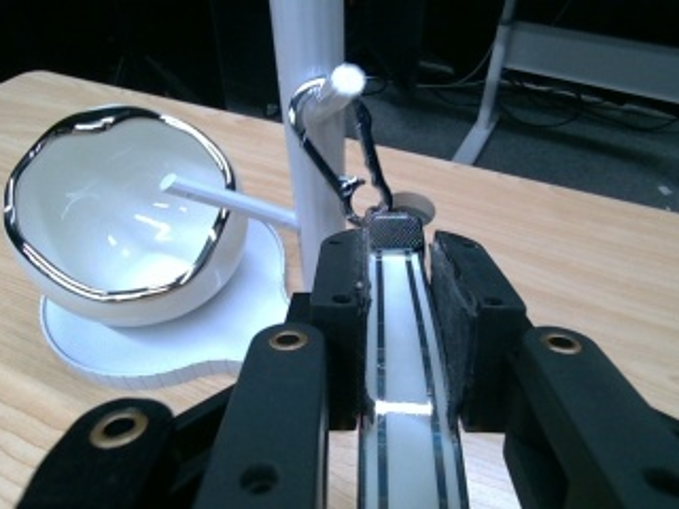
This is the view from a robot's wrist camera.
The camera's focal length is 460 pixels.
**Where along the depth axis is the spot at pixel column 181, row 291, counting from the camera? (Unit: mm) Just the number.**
261

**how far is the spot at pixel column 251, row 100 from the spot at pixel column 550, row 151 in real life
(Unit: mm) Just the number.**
1105

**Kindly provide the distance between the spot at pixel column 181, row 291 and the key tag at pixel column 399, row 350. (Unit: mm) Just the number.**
202

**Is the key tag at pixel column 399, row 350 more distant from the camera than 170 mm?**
No

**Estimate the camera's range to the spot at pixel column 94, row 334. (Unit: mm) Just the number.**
301

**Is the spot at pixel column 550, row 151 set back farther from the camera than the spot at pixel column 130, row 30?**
Yes

